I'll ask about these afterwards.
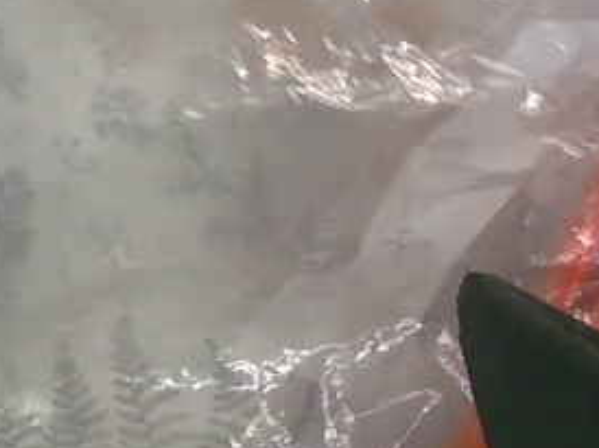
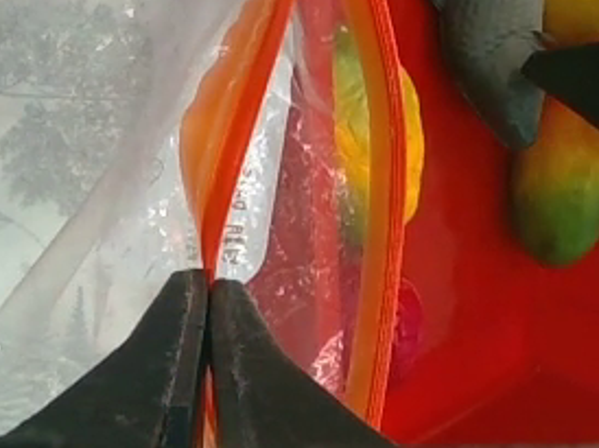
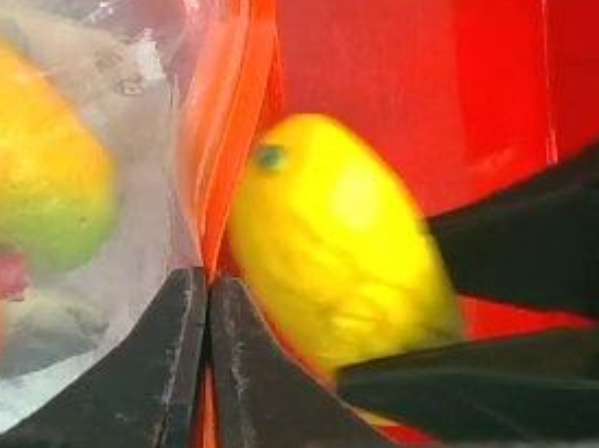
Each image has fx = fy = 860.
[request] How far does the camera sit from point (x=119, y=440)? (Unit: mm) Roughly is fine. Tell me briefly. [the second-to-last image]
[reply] Somewhere near 77 mm.
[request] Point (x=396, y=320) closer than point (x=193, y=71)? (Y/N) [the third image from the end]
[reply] N
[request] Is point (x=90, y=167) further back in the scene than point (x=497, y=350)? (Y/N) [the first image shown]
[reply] Y
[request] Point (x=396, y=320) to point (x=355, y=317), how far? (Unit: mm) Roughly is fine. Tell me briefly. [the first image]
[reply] Straight line: 17 mm.
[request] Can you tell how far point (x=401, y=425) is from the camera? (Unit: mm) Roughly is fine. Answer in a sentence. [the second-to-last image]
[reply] It's 517 mm away.
